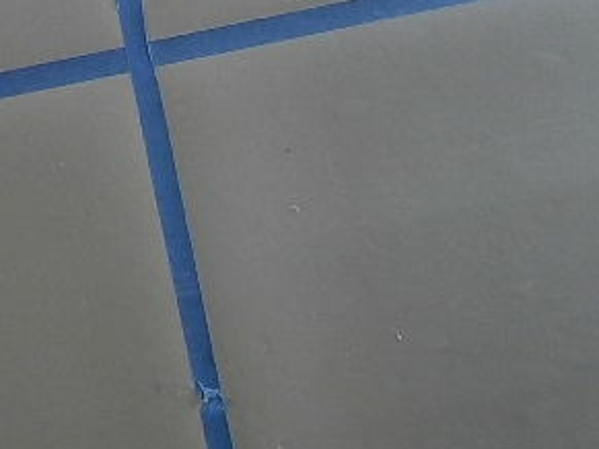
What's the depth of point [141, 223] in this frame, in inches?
Roughly 14.4 inches
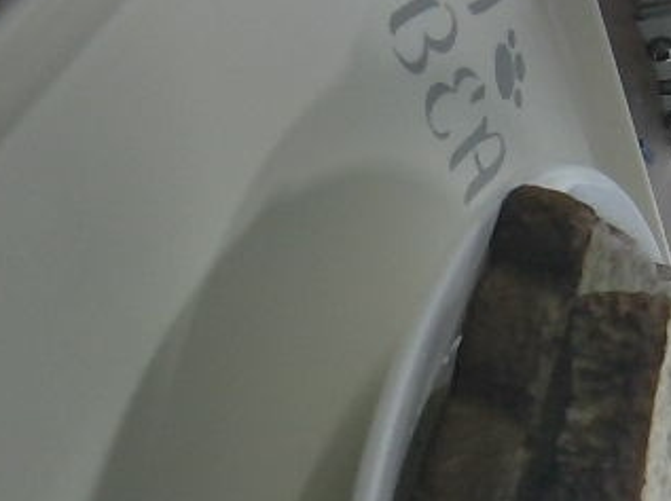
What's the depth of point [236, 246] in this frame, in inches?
Roughly 6.7 inches
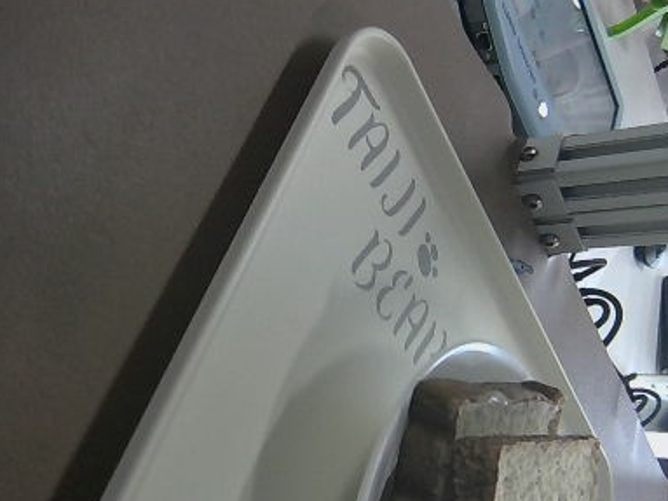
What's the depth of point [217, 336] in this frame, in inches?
Roughly 9.6 inches
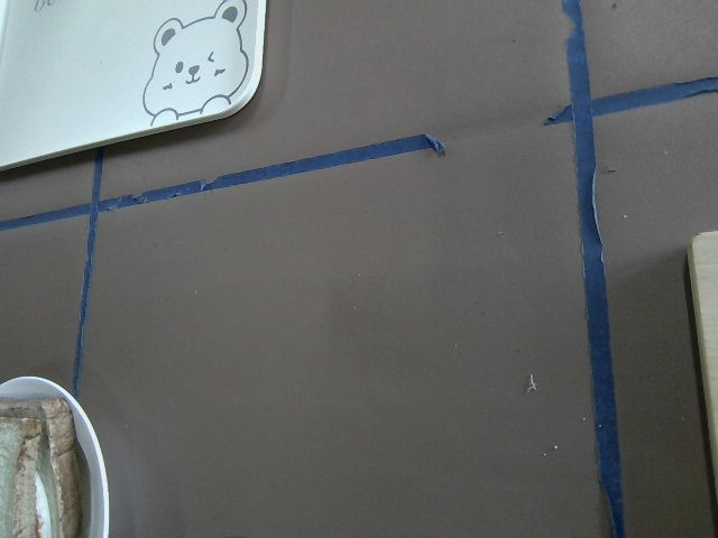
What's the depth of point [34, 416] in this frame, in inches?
Roughly 14.6 inches
